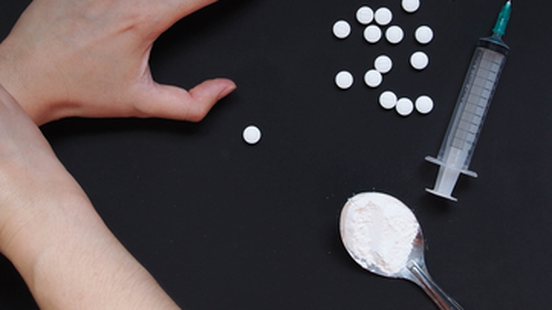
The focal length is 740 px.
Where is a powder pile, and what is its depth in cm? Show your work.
Pixel: (378, 231)
Edges: (358, 194), (399, 269)
Size in pixels = sqrt((399 - 358)^2 + (269 - 194)^2) = 85 px
Real size ≈ 4.5 cm
Depth = focal length * real size / size in pixels = 740 * 4.5 / 85 = 39.2 cm
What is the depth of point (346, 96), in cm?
40.5
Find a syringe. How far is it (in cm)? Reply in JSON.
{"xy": [471, 107], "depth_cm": 39.5}
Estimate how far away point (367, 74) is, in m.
0.403
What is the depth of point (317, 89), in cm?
40.6
